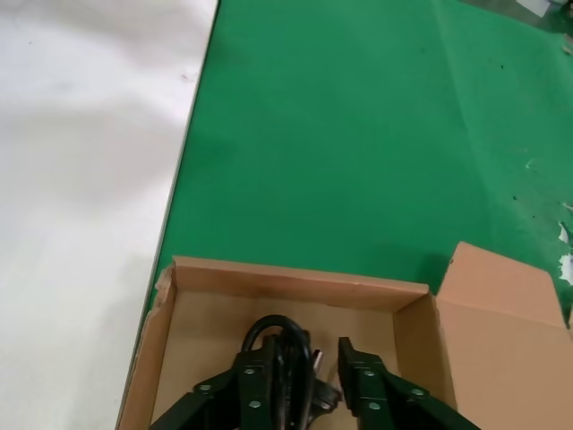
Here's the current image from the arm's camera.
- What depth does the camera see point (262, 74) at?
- Approximately 36.4cm.
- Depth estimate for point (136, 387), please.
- Approximately 19.2cm.
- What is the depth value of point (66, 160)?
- Approximately 27.0cm.
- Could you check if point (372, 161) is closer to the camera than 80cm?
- Yes.
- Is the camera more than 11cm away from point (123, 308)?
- Yes.
